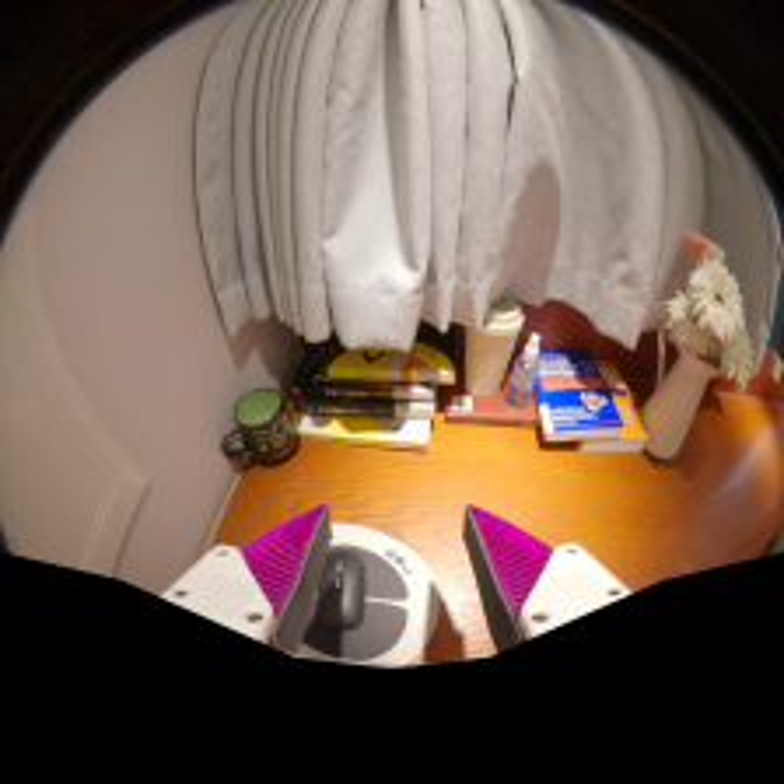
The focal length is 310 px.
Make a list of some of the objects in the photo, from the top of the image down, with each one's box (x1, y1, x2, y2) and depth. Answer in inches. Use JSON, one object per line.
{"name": "beige tumbler", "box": [466, 298, 525, 396], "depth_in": 17.3}
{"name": "black book", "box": [294, 322, 458, 396], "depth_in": 20.2}
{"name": "clear spray bottle", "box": [508, 332, 539, 410], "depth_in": 17.2}
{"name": "blue book", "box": [536, 350, 623, 441], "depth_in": 17.7}
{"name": "yellow book", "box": [578, 360, 648, 452], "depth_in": 15.7}
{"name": "black book", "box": [294, 378, 438, 402], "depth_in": 19.6}
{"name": "dark green mug", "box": [220, 388, 301, 469], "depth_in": 16.2}
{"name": "black book", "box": [301, 396, 438, 420], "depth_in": 19.5}
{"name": "yellow book", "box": [298, 413, 430, 452], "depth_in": 18.3}
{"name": "white gray mouse pad", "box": [298, 522, 441, 668], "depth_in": 11.8}
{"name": "black computer mouse", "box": [315, 550, 364, 630], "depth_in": 11.4}

